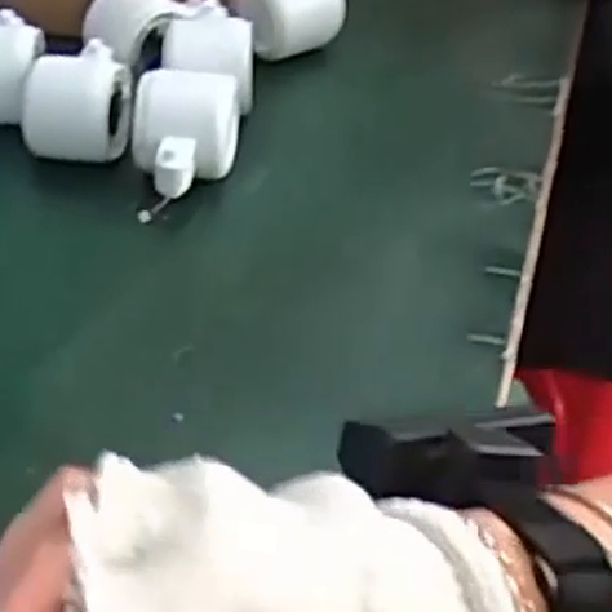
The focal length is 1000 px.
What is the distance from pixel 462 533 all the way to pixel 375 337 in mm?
221

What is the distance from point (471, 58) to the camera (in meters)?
0.728

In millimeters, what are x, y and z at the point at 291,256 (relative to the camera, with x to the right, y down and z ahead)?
(-9, -26, 546)

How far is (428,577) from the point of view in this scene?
0.277 m

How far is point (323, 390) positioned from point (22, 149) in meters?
0.261

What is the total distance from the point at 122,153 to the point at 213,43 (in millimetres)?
101

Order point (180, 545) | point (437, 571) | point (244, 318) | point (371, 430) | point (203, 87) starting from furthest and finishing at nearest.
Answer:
point (203, 87) > point (244, 318) > point (371, 430) > point (437, 571) > point (180, 545)

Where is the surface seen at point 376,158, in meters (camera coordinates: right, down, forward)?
(0.041, -0.089, 0.632)

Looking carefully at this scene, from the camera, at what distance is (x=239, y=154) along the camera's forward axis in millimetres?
610

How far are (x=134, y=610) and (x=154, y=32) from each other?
1.584 feet

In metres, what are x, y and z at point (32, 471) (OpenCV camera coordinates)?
(-0.119, 0.072, 0.423)

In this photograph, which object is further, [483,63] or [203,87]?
[483,63]

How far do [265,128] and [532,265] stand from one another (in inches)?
7.36

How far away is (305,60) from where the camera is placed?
708mm

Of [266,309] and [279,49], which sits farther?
[279,49]

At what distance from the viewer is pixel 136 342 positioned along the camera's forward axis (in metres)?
0.482

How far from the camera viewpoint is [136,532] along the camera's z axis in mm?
261

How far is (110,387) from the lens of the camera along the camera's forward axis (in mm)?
462

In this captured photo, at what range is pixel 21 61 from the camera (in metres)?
0.620

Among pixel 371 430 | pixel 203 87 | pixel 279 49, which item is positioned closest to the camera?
pixel 371 430

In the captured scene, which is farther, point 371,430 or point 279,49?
point 279,49

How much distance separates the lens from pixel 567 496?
33.7cm

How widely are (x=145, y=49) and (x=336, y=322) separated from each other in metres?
0.248
